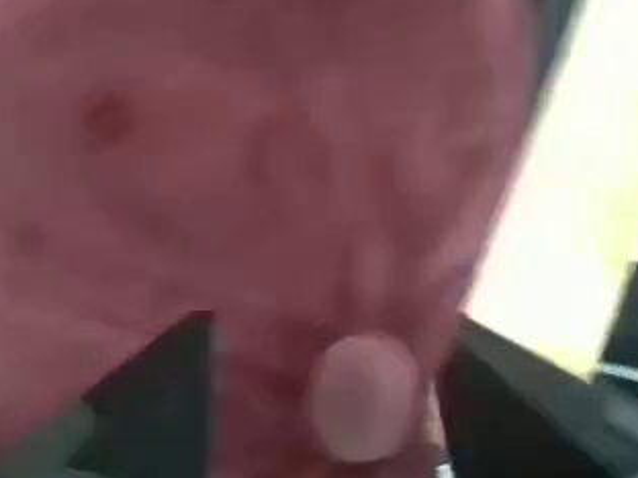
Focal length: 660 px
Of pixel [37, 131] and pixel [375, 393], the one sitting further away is pixel [37, 131].
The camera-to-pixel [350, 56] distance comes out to 0.13 meters.
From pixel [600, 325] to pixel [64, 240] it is 0.28 meters.
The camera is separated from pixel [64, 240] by 0.14 meters.
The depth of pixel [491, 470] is 0.09 meters.
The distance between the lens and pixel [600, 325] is 0.34 meters.
